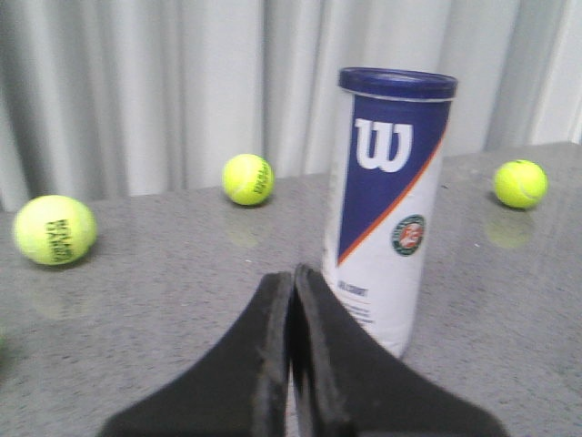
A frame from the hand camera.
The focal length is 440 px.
Of the two, point x=56, y=323 and point x=202, y=154, the one nearest the camera is point x=56, y=323.
Point x=527, y=380 and point x=419, y=194 differ in depth, and the closer of them is point x=419, y=194.
Point x=73, y=136 is at a depth of 55 cm.
Between point x=374, y=351 and point x=160, y=118, the greater distance from the camera belongs to point x=160, y=118.
